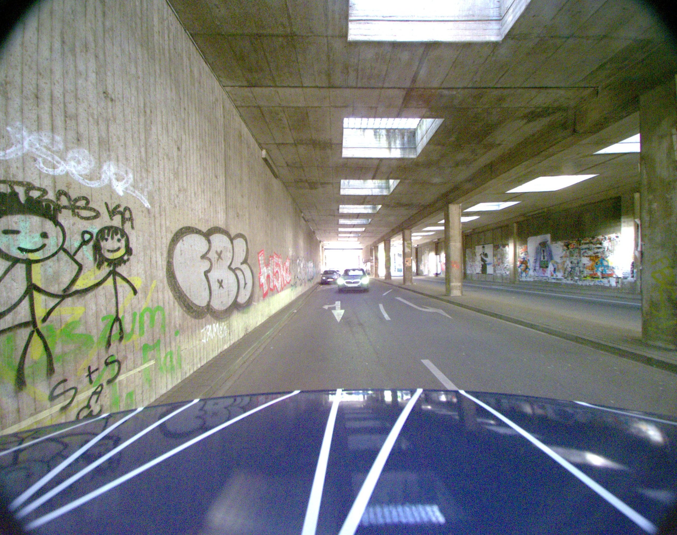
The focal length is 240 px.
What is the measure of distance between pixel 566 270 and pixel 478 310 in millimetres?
10758

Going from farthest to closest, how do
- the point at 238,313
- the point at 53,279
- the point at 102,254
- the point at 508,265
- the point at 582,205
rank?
the point at 508,265
the point at 582,205
the point at 238,313
the point at 102,254
the point at 53,279

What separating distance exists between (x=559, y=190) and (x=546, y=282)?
693 cm

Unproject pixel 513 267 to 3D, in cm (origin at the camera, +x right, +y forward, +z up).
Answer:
(1299, 1778, 17)

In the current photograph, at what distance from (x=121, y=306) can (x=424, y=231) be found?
75.1 feet

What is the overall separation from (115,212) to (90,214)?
26 cm

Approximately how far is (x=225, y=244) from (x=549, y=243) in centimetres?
1860

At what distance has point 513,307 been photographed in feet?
28.9

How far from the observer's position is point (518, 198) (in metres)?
11.8

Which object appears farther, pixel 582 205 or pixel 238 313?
pixel 582 205

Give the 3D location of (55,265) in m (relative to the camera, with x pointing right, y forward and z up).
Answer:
(-2.16, 1.80, 0.04)

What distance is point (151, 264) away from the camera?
9.04 ft

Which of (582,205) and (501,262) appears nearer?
(582,205)

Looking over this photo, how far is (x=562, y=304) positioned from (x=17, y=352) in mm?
13185

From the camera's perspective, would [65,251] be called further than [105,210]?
No

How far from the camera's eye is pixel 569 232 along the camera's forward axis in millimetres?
13644

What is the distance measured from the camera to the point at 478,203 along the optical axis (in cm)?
1267

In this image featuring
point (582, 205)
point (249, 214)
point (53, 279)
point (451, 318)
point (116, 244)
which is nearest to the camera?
point (53, 279)

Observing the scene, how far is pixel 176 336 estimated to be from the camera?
3133 millimetres

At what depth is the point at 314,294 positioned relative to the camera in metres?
15.2

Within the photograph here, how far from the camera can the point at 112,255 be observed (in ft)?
7.48

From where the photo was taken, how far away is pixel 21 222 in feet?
5.26

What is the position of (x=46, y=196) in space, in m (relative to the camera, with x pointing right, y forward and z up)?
(-2.17, 1.76, 0.54)
